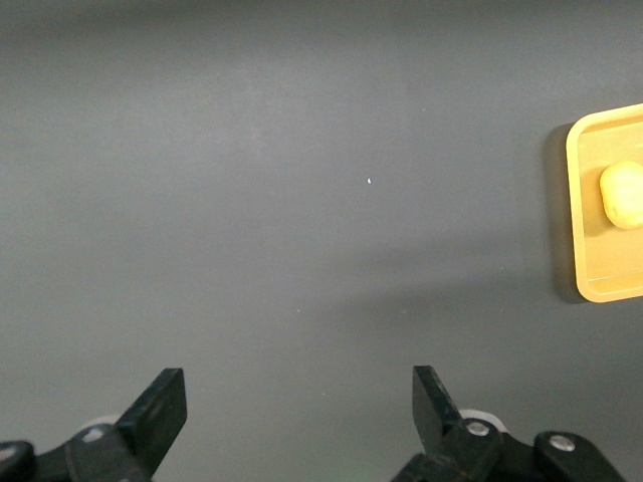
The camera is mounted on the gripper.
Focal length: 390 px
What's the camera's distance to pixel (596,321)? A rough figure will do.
585 millimeters.
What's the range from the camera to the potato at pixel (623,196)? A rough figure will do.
514 millimeters.
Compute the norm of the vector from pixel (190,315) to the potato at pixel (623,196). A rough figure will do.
635 millimeters.
